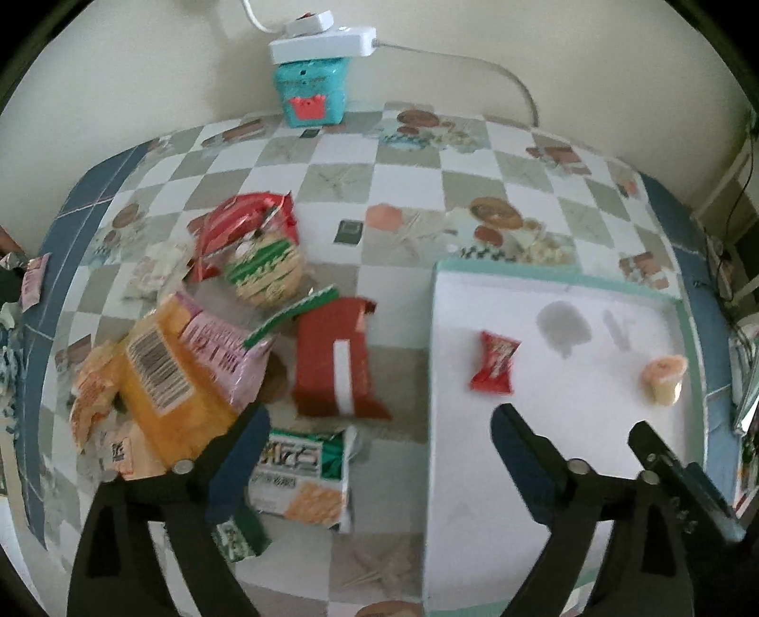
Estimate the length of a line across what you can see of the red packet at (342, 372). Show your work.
Actual size ≈ 7.0 cm
Edge pixels: (341, 416), (344, 298)
Size in pixels = √((344 − 341)² + (416 − 298)²) = 118 px
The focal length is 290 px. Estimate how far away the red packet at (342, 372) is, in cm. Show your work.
Distance from the camera = focal length × actual size / size in pixels = 290 × 7.0 / 118 = 17.2 cm
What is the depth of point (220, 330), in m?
0.160
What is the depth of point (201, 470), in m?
0.064
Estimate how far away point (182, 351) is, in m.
0.128
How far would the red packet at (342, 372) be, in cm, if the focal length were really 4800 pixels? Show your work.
Distance from the camera = focal length × actual size / size in pixels = 4800 × 7.0 / 118 = 284.7 cm
